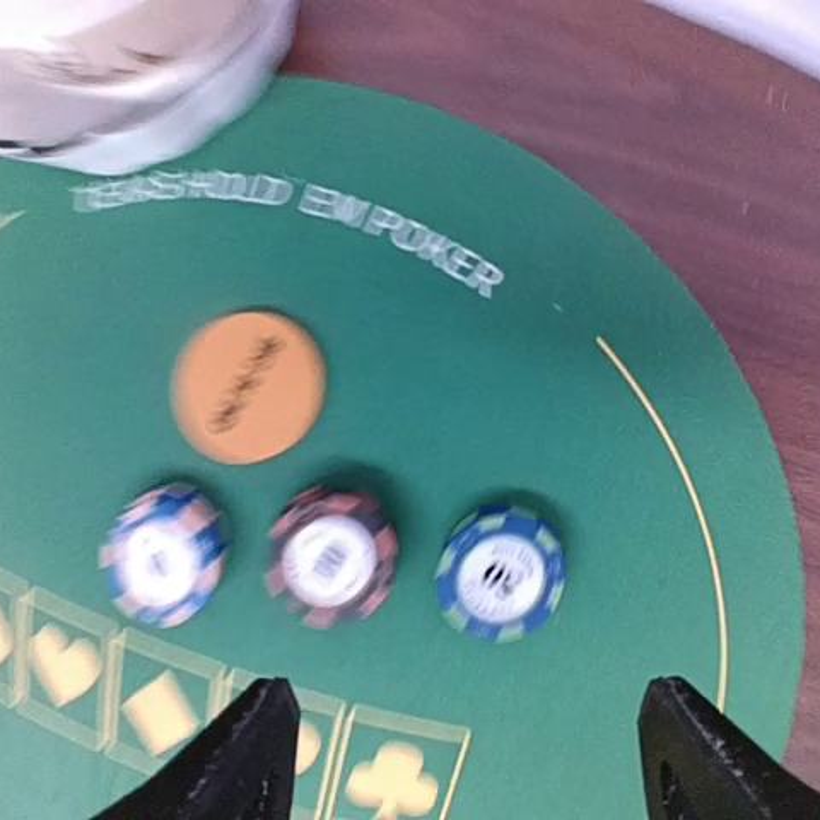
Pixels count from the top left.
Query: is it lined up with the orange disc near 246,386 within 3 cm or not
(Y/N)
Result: N.
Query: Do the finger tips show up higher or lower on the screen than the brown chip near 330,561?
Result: In the photo, the finger tips appear lower than the brown chip near 330,561.
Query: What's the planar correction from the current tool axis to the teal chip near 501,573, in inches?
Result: To line the gripper up with the teal chip near 501,573 in its own frame, it should move 0.4 in right and 1.2 in down.
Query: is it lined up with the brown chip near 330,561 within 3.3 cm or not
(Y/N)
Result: N.
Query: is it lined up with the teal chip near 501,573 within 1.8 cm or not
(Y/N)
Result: N.
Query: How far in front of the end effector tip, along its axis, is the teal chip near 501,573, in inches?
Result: The axial distance from the jaws to the teal chip near 501,573 is 3.0 in.
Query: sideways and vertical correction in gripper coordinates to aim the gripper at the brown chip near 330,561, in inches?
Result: To line the gripper up with the brown chip near 330,561 in its own frame, it should move 1.6 in left and 0.9 in down.
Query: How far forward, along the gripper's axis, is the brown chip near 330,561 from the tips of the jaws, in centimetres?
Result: The axial distance from the jaws to the brown chip near 330,561 is 7.2 cm.
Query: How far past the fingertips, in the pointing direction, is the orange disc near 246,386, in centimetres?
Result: The forward distance from the fingertips along the gripper's axis to the orange disc near 246,386 is 10.4 cm.
